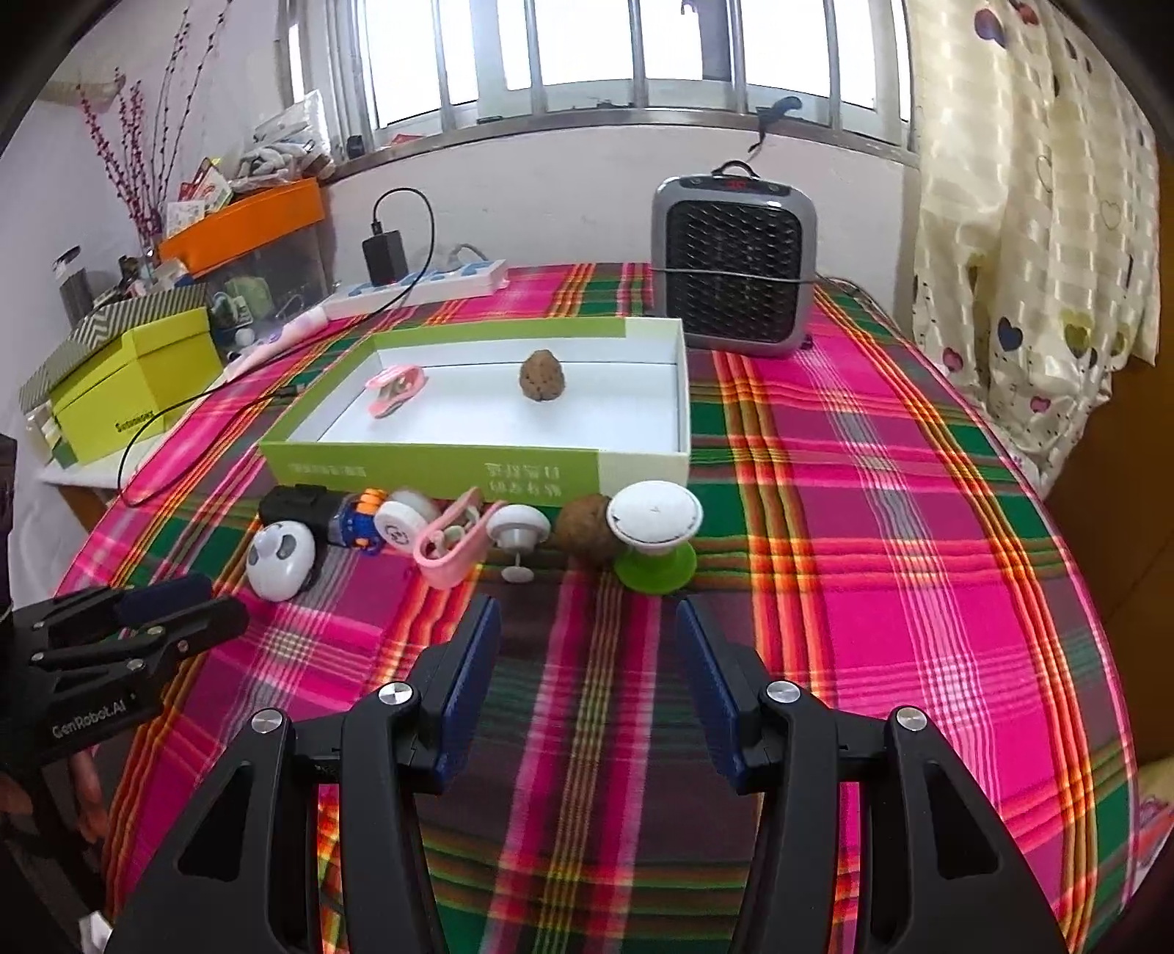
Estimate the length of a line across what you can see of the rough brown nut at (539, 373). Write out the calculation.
Physical size ≈ 3.0 cm
Endpoints: (535, 352), (546, 400)
Size in the image = sqrt((546 - 535)^2 + (400 - 352)^2) = 49 px
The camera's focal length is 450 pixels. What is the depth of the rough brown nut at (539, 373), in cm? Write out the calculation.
Depth = focal length * physical size / size in the image = 450 * 3.0 / 49 = 27.6 cm
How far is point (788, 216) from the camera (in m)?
0.229
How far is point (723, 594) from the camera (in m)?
0.166
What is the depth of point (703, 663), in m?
0.093
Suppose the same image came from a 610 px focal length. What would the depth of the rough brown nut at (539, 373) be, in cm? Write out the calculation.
Depth = focal length * physical size / size in the image = 610 * 3.0 / 49 = 37.3 cm
